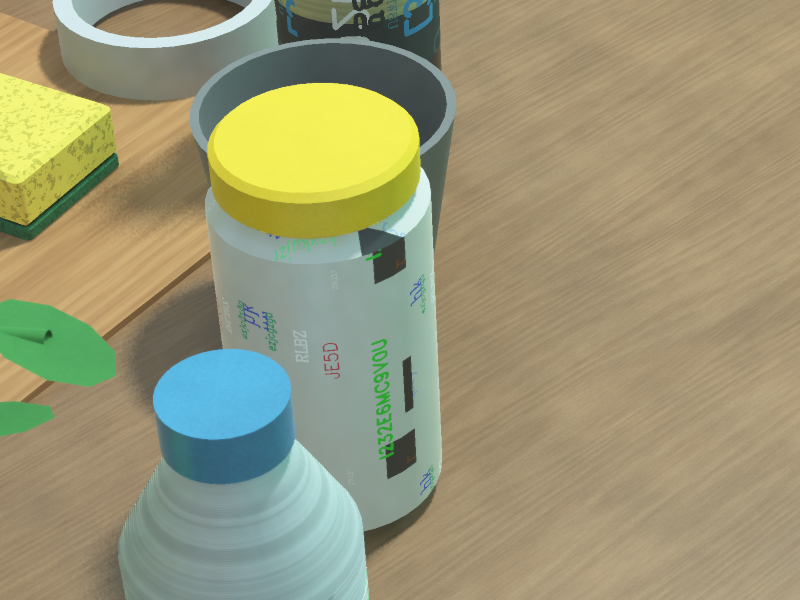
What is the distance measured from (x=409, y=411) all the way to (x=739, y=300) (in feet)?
0.516

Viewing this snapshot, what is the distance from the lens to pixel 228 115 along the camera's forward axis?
0.559 m

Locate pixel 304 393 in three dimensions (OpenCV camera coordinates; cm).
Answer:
(-2.7, 2.6, 56.5)

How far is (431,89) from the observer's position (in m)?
0.656

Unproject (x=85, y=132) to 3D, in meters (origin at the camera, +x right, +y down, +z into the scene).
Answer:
(-0.115, -0.061, 0.736)

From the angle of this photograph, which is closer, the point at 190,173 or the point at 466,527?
the point at 466,527

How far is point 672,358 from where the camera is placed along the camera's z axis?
66.4 centimetres

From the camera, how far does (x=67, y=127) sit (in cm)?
73.4

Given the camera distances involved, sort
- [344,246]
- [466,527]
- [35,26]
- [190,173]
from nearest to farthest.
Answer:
[344,246] < [466,527] < [190,173] < [35,26]

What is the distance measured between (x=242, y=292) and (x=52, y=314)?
19.1 centimetres

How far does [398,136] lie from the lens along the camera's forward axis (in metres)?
0.547

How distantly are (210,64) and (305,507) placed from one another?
37.7 cm

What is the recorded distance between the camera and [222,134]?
21.70 inches

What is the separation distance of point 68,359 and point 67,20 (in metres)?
0.480

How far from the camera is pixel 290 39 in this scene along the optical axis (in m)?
0.728

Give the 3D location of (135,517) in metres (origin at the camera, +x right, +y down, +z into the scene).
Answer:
(-0.060, 0.049, 0.458)

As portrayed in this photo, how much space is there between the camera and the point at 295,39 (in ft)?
2.379

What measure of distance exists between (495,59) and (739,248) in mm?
155

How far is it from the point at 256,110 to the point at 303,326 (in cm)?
6.2

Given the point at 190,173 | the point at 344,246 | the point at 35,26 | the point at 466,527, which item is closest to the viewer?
the point at 344,246

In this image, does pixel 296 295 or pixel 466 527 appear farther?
pixel 466 527

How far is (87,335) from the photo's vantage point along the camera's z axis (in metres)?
0.356

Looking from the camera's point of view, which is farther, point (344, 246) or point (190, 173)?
point (190, 173)
